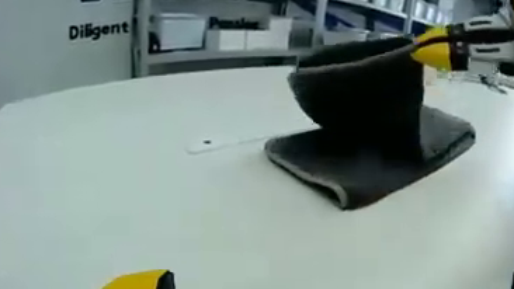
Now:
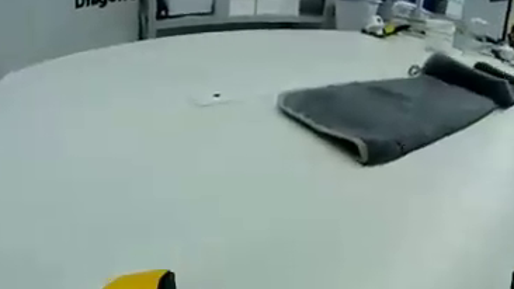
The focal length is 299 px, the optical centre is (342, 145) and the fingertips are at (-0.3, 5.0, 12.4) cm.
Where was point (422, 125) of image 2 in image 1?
[399, 169]
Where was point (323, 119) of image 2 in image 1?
[307, 167]
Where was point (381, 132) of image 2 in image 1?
[360, 178]
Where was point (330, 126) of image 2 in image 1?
[313, 174]
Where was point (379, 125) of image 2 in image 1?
[359, 172]
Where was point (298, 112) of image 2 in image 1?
[283, 159]
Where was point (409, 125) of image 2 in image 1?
[386, 170]
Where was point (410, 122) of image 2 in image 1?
[388, 167]
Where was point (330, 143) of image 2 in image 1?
[313, 190]
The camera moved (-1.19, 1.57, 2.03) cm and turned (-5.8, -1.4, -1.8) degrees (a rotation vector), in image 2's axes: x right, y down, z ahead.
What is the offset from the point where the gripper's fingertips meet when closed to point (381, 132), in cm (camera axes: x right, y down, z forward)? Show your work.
Match in image 1: (360, 178)
Lens distortion: small
Without the rotation = (360, 178) rotated by (5.8, 1.4, 1.8) degrees = (367, 148)
Shift in y = 148 − 132 = 16 px
Pixels from centre = 148 − 145 = 3 px
Depth = (focal length × move down − pixels from centre × move ahead) ÷ shift = (299 × 1.57 − 3 × 2.03) ÷ 16 = (469.43 − 6.09) ÷ 16 = 463.34 ÷ 16 = 29.0 cm
Right of the camera = (x − centre x) × depth ÷ focal length = (381 − 342) × 29.0 ÷ 299 = 3.8 cm
Down from the camera = (y − centre y) × depth ÷ focal length = (132 − 145) × 29.0 ÷ 299 = -1.3 cm
From the fingertips = (right, down, depth) − fingertips = (3.8, -1.3, 29.0) − (-0.3, 5.0, 12.4) = (4.1, -6.3, 16.6) cm
Is that point where the fingertips would close? no
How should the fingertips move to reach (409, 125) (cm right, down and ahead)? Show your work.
Match in image 1: (386, 170)
Lens distortion: too large to triangulate
Depth ≈ 33.1 cm
Right of the camera ≈ 7.6 cm
Down from the camera ≈ -2.3 cm
From the fingertips = (right, down, depth) − fingertips = (7.6, -2.3, 33.1) − (-0.3, 5.0, 12.4) = (7.9, -7.3, 20.7) cm
Is that point where the fingertips would close? no
